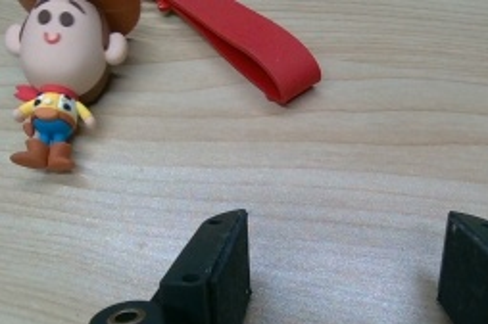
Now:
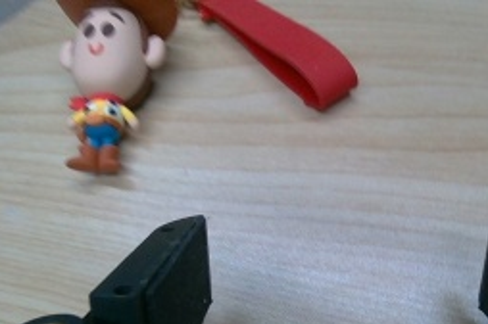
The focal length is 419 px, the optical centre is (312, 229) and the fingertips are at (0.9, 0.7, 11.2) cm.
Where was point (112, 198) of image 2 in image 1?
[61, 197]
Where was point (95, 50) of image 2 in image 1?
[50, 40]
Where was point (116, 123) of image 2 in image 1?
[69, 119]
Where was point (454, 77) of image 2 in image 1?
[419, 71]
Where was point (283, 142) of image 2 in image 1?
[244, 137]
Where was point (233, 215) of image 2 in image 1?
[191, 213]
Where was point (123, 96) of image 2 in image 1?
[79, 91]
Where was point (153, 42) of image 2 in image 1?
[114, 38]
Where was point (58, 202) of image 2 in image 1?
[0, 202]
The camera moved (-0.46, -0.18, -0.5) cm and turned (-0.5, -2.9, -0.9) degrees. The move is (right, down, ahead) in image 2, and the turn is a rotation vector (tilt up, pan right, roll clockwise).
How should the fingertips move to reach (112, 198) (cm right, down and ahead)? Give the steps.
In image 1: (61, 197)
Lens distortion: small
With the camera's turn undone = (61, 197) rotated by (0.5, 2.9, 0.9) degrees = (89, 191)
Parallax in x = 89 − 112 = -23 px
Pixels from centre = 89 − 312 = -223 px
Depth = (focal length × move right − pixels from centre × move ahead) ÷ parallax = (419 × (-0.46) − (-223) × (-0.5)) ÷ (-23) = (-192.74 − 111.5) ÷ (-23) = -304.24 ÷ (-23) = 13.2 cm
Right of the camera = (x − centre x) × depth ÷ focal length = (112 − 312) × 13.2 ÷ 419 = -6.3 cm
Down from the camera = (y − centre y) × depth ÷ focal length = (198 − 229) × 13.2 ÷ 419 = -1.0 cm
From the fingertips = (right, down, depth) − fingertips = (-6.3, -1.0, 13.2) − (0.9, 0.7, 11.2) = (-7.2, -1.7, 2.0) cm
Between the fingers? no
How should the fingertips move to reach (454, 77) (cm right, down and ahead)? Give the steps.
In image 1: (419, 71)
Lens distortion: small
With the camera's turn undone = (419, 71) rotated by (0.5, 2.9, 0.9) degrees = (445, 66)
Parallax in y = 66 − 77 = -11 px
Pixels from centre = 66 − 229 = -163 px
Depth = (focal length × move down − pixels from centre × move ahead) ÷ parallax = (419 × (-0.18) − (-163) × (-0.5)) ÷ (-11) = (-75.42 − 81.5) ÷ (-11) = -156.92 ÷ (-11) = 14.3 cm
Right of the camera = (x − centre x) × depth ÷ focal length = (454 − 312) × 14.3 ÷ 419 = 4.8 cm
Down from the camera = (y − centre y) × depth ÷ focal length = (77 − 229) × 14.3 ÷ 419 = -5.2 cm
From the fingertips = (right, down, depth) − fingertips = (4.8, -5.2, 14.3) − (0.9, 0.7, 11.2) = (3.9, -5.9, 3.1) cm
Between the fingers? no
